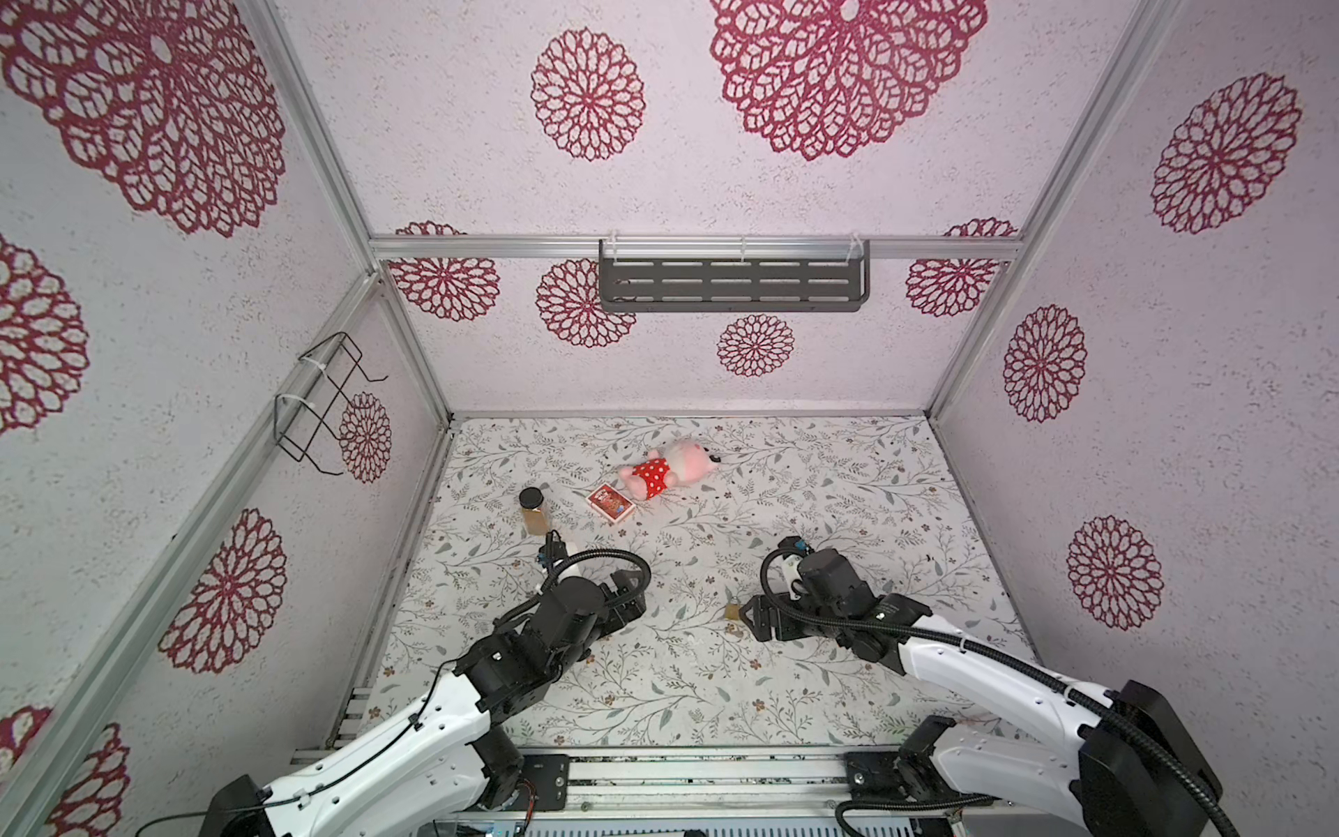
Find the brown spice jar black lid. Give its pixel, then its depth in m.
(536, 519), 0.980 m
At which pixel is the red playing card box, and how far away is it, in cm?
(609, 501), 105.5 cm
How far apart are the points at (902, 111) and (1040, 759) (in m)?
0.887
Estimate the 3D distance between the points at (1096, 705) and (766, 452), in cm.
77.8
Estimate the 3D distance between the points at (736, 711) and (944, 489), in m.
0.652
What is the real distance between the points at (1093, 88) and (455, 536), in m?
1.294
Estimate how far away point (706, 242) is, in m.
0.934
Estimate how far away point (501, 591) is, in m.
0.948
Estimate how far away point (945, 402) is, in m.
1.228
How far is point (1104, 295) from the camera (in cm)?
80.4
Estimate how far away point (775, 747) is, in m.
0.791
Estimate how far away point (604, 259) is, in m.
0.943
